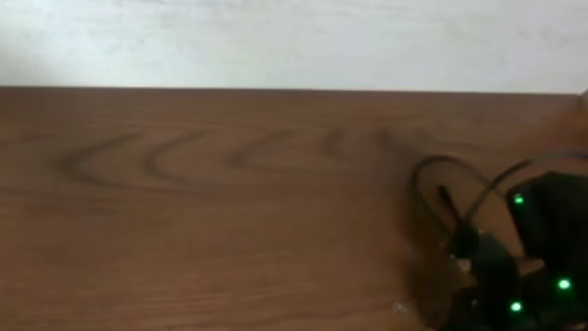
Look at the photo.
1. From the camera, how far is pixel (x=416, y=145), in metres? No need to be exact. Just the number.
0.83
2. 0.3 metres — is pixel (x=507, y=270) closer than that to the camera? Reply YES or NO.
NO
